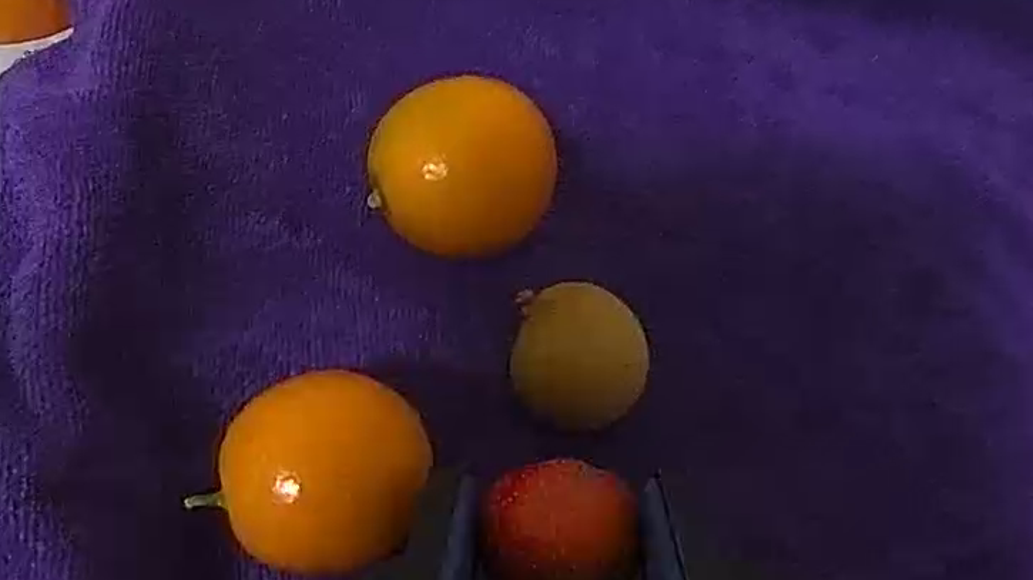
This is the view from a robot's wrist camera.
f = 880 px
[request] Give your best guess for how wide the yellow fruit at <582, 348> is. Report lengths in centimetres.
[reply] Maybe 2.3 centimetres.
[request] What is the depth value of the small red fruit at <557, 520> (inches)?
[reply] The camera is 4.4 inches from the small red fruit at <557, 520>.
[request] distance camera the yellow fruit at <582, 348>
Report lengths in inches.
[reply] Roughly 5.7 inches from the viewpoint.
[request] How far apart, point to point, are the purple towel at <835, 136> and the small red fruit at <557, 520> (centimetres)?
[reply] Around 14.1 centimetres.
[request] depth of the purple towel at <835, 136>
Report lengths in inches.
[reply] The depth is 8.4 inches.
